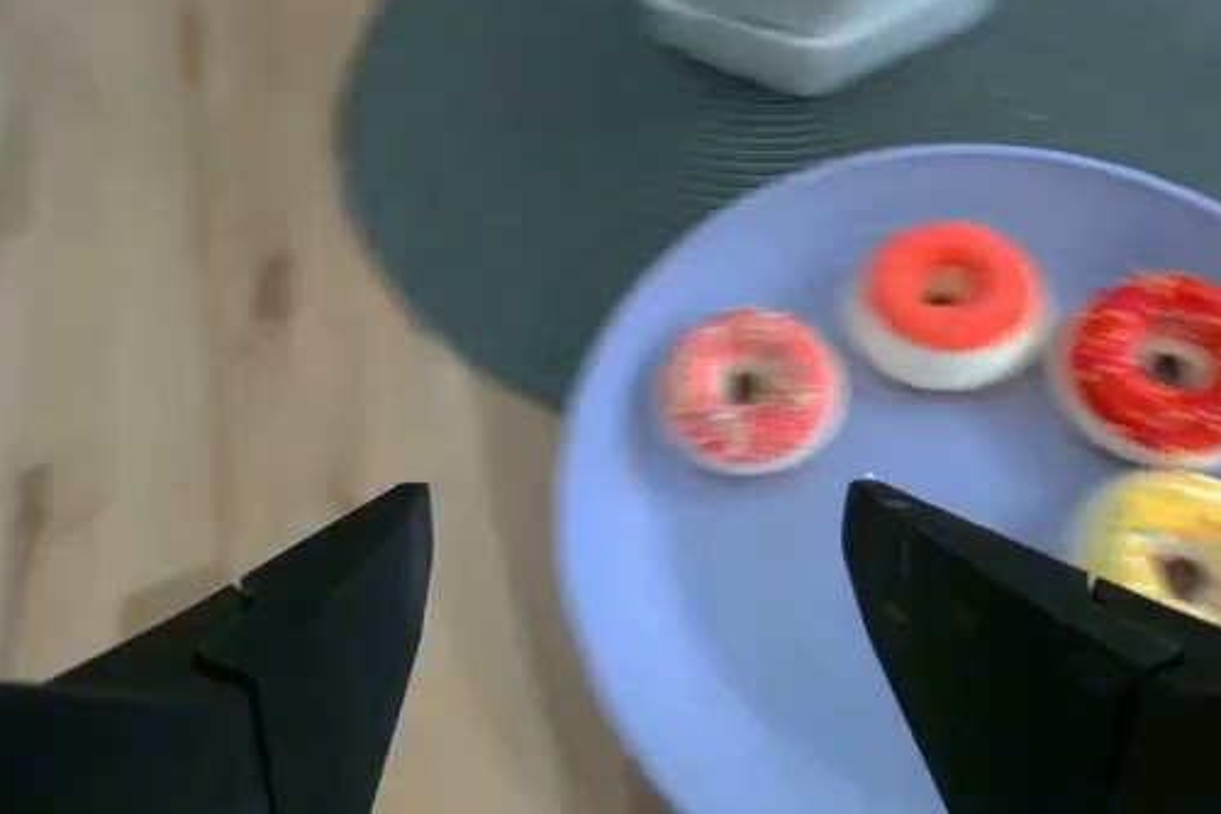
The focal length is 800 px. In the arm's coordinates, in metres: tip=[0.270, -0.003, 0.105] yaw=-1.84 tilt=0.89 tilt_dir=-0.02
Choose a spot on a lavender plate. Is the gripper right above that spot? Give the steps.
Lavender plate: pixel (805, 647)
Spot straight below the gripper: (737, 655)
Offset right in the picture ≈ 0.018 m
Offset up in the picture ≈ 0.001 m
Picture right, in the arm's axes = (cos(yaw), sin(yaw)) = (cos(-1.84), sin(-1.84)) = (-0.266, -0.964)
Picture up, in the arm's axes = (-sin(yaw), cos(yaw)) = (0.964, -0.266)
Move = offset right × picture right + offset up × picture up = 0.018 × (-0.266, -0.964) + 0.001 × (0.964, -0.266) = (-0.004, -0.018) m
Target = tip + move = (0.270, -0.003) + (-0.004, -0.018) = (0.266, -0.021) m
Distance to move = √((-0.004)² + (-0.018)²) = 0.018 m
Lined up (within 0.02 m)? 0.018 < 0.02, so yes
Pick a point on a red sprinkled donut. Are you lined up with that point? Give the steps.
Red sprinkled donut: pixel (1171, 369)
Spot straight below the gripper: (737, 655)
Offset right in the picture ≈ 0.111 m
Offset up in the picture ≈ 0.057 m
Picture right, in the arm's axes = (cos(yaw), sin(yaw)) = (cos(-1.84), sin(-1.84)) = (-0.266, -0.964)
Picture up, in the arm's axes = (-sin(yaw), cos(yaw)) = (0.964, -0.266)
Move = offset right × picture right + offset up × picture up = 0.111 × (-0.266, -0.964) + 0.057 × (0.964, -0.266) = (0.025, -0.122) m
Target = tip + move = (0.270, -0.003) + (0.025, -0.122) = (0.295, -0.125) m
Distance to move = √(0.025² + (-0.122)²) = 0.125 m
Lined up (within 0.02 m)? 0.125 ≥ 0.02, so no
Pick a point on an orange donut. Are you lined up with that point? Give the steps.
Orange donut: pixel (951, 303)
Spot straight below the gripper: (737, 655)
Offset right in the picture ≈ 0.068 m
Offset up in the picture ≈ 0.082 m
Picture right, in the arm's axes = (cos(yaw), sin(yaw)) = (cos(-1.84), sin(-1.84)) = (-0.266, -0.964)
Picture up, in the arm's axes = (-sin(yaw), cos(yaw)) = (0.964, -0.266)
Move = offset right × picture right + offset up × picture up = 0.068 × (-0.266, -0.964) + 0.082 × (0.964, -0.266) = (0.061, -0.087) m
Target = tip + move = (0.270, -0.003) + (0.061, -0.087) = (0.331, -0.090) m
Distance to move = √(0.061² + (-0.087)²) = 0.106 m
Lined up (within 0.02 m)? 0.106 ≥ 0.02, so no
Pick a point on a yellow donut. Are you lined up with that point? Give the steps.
Yellow donut: pixel (1195, 549)
Spot straight below the gripper: (737, 655)
Offset right in the picture ≈ 0.103 m
Offset up in the picture ≈ 0.014 m
Picture right, in the arm's axes = (cos(yaw), sin(yaw)) = (cos(-1.84), sin(-1.84)) = (-0.266, -0.964)
Picture up, in the arm's axes = (-sin(yaw), cos(yaw)) = (0.964, -0.266)
Move = offset right × picture right + offset up × picture up = 0.103 × (-0.266, -0.964) + 0.014 × (0.964, -0.266) = (-0.014, -0.103) m
Target = tip + move = (0.270, -0.003) + (-0.014, -0.103) = (0.256, -0.106) m
Distance to move = √((-0.014)² + (-0.103)²) = 0.104 m
Lined up (within 0.02 m)? 0.104 ≥ 0.02, so no
